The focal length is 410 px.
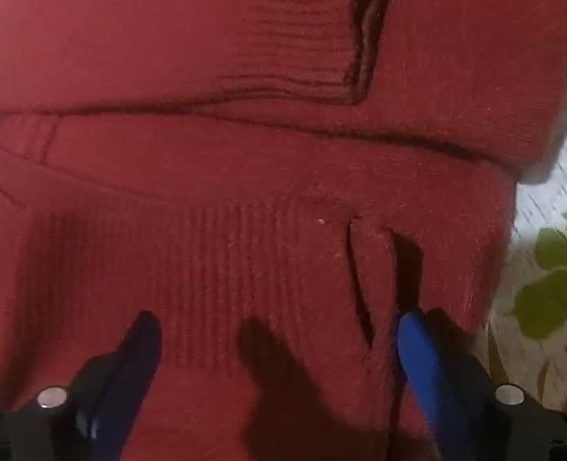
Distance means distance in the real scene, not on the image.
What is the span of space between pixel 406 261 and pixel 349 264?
19 millimetres

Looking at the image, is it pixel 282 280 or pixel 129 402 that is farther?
pixel 282 280

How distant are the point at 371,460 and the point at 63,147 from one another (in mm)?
225

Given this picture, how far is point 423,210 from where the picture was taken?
0.437 feet

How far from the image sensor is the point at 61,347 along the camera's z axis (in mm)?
182

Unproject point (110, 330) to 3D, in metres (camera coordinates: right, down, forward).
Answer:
(-0.080, 0.047, 0.174)

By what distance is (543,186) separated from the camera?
0.118 m

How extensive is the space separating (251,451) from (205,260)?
0.078m

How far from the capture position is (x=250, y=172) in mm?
162

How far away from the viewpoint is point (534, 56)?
107 mm

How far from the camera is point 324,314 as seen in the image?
139mm

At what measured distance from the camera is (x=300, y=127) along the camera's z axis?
6.09 inches

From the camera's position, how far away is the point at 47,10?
249mm

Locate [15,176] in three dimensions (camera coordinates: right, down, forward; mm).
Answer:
(-182, -34, 232)

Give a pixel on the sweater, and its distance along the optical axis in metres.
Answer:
(267,36), 0.161 metres

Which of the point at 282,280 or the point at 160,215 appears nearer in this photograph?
the point at 282,280

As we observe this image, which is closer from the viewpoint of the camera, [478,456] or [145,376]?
[478,456]

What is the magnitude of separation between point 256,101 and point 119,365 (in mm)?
115
